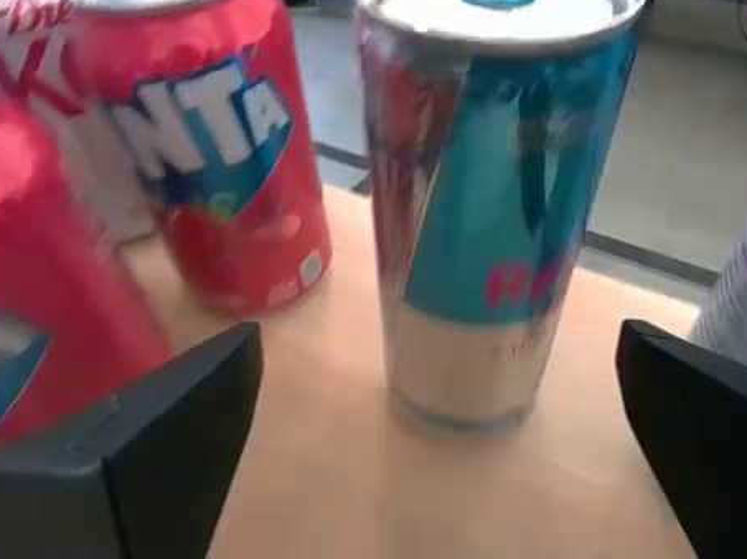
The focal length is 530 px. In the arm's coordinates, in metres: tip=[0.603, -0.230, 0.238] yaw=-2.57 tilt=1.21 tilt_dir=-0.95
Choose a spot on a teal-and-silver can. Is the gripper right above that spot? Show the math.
Teal-and-silver can: pixel (492, 180)
Going straight down, the gripper lands at: (458, 505)
Error right in the picture ≈ 0.012 m
Error up in the picture ≈ 0.016 m
Picture right, in the arm's axes = (cos(yaw), sin(yaw)) = (cos(-2.57), sin(-2.57)) = (-0.841, -0.541)
Picture up, in the arm's axes = (-sin(yaw), cos(yaw)) = (0.541, -0.841)
Move = error right · picture right + error up · picture up = 0.012 · (-0.841, -0.541) + 0.016 · (0.541, -0.841) = (-0.001, -0.020) m
Target = tip + move = (0.603, -0.230) + (-0.001, -0.020) = (0.602, -0.250) m
Distance to move = √((-0.001)² + (-0.020)²) = 0.02002 m
Lined up (within 0.02 m)? 0.02002 ≥ 0.02, so no
